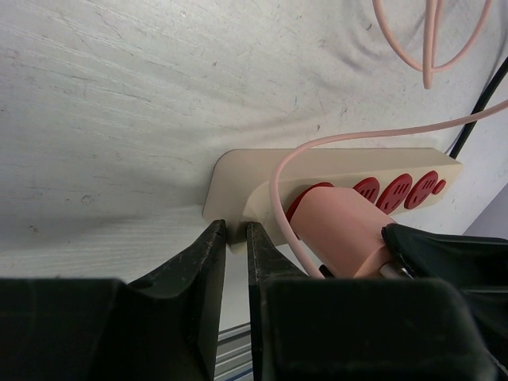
Horizontal centring requires the pink plug to move toward the left.
With the beige power strip as reference, camera depth of the small red button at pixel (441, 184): farther.
With respect to the pink plug, the beige power strip is positioned to the left in the frame.
